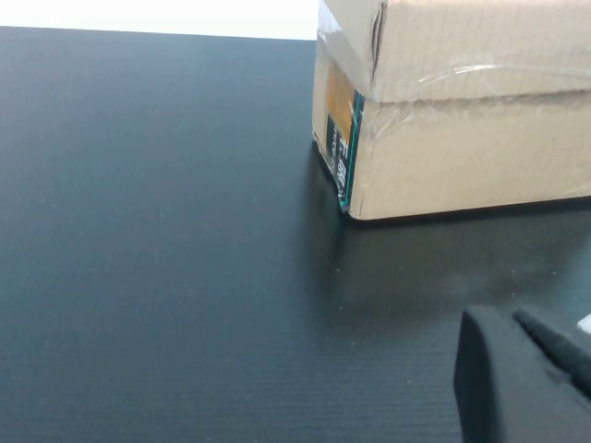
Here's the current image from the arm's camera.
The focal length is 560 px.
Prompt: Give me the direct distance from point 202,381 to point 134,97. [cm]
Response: 29.1cm

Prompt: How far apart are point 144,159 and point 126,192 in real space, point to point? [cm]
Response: 4.0cm

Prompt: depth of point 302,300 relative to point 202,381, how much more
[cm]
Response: 4.0cm

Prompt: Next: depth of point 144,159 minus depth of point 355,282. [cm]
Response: 8.8cm

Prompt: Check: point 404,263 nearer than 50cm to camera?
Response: yes

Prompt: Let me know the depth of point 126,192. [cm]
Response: 36.6cm

